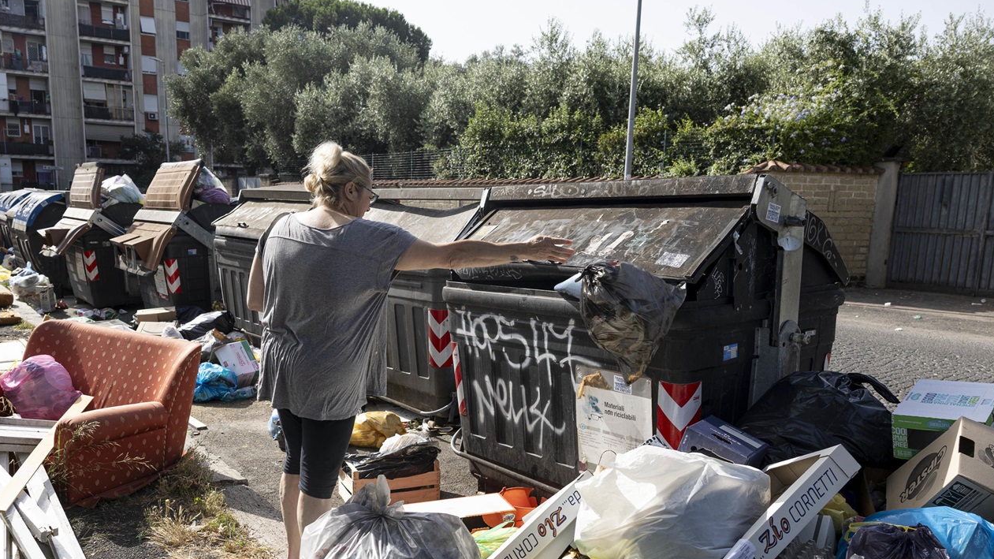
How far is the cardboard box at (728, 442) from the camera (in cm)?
307.2
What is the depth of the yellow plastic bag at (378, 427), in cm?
500.0
